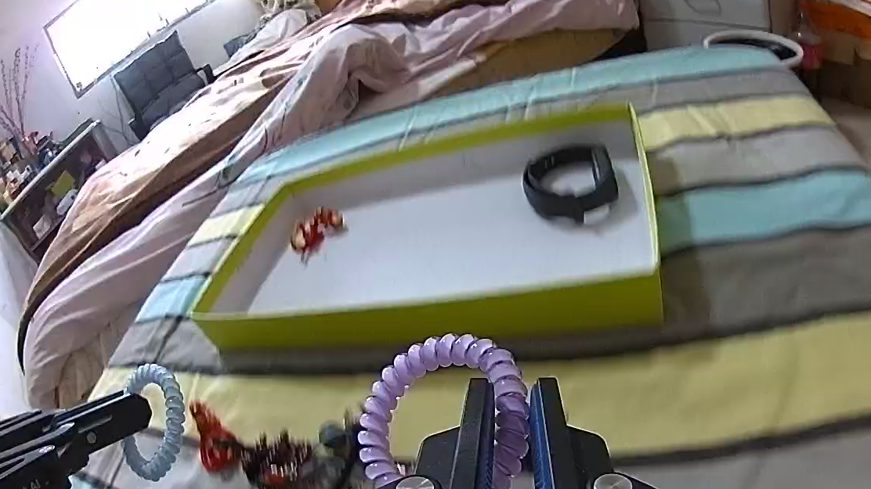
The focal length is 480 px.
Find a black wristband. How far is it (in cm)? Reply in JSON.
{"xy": [551, 205], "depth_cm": 26.1}
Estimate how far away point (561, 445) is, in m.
0.09
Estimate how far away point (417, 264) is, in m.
0.28
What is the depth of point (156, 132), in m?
1.53
